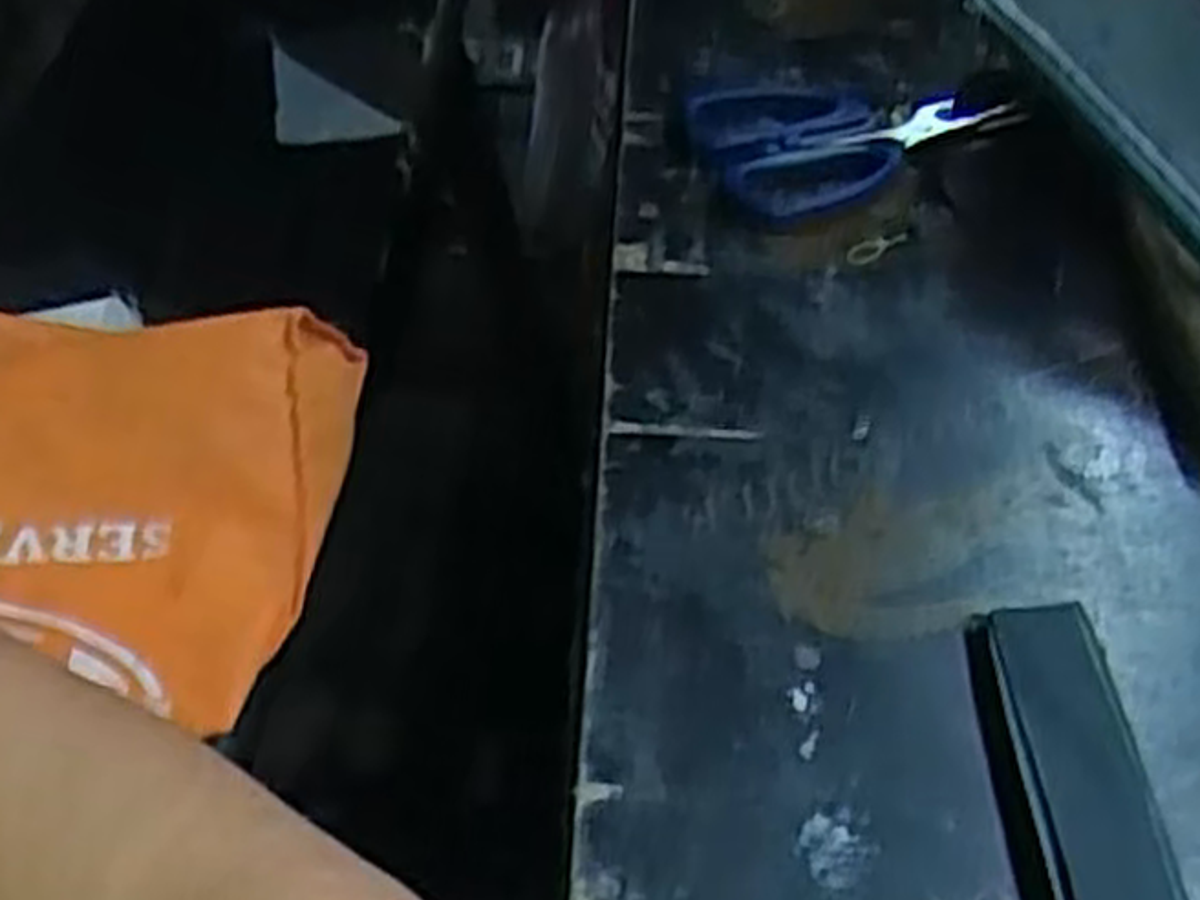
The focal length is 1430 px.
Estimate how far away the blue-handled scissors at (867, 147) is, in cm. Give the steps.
Opposite edges: (679, 121), (1026, 116)
Real size parallel to the image plane ≈ 13.8 cm
Size in the image = √((1026 - 679)² + (121 - 116)²) = 347 px
Distance from the camera = focal length × real size / size in the image = 1430 × 13.8 / 347 = 56.9 cm
